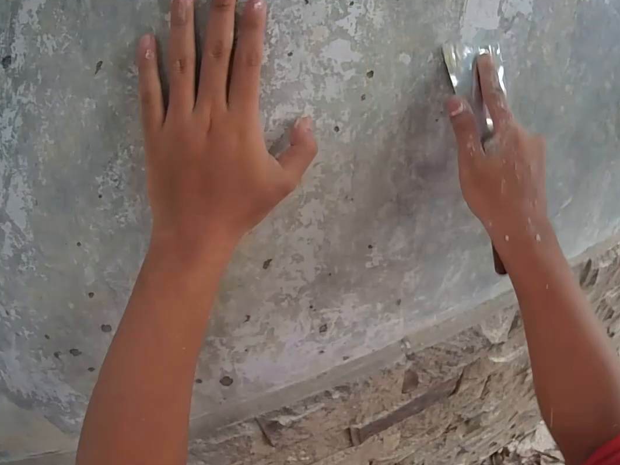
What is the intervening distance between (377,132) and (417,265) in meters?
0.159

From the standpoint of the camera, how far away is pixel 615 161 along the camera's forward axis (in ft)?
1.337

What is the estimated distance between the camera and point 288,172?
0.746 ft

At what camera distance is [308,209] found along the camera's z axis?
28.4 centimetres

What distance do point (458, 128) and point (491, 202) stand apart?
0.063 meters

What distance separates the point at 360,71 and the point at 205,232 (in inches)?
5.91

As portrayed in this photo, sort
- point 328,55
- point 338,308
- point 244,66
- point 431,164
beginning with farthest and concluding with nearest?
point 338,308, point 431,164, point 328,55, point 244,66

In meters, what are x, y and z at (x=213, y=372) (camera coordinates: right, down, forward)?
(-0.105, 0.137, 0.339)

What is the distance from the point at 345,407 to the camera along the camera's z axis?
41.9cm

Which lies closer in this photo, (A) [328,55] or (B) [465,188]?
(A) [328,55]

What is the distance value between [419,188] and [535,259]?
124 mm

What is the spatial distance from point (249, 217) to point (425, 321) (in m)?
0.294

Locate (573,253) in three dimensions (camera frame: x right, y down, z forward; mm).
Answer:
(448, 33, 496)

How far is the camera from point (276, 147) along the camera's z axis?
0.820 feet

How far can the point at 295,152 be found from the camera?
22.7 centimetres

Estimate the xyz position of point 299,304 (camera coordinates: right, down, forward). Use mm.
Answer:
(-11, 66, 332)

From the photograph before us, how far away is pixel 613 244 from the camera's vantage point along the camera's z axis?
1.697 ft

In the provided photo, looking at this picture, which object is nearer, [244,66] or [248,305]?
[244,66]

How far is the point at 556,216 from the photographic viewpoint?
41.6 cm

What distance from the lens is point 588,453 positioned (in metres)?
0.174

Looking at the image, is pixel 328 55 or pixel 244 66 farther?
pixel 328 55

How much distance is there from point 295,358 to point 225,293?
0.404ft

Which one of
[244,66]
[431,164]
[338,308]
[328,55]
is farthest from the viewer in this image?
[338,308]
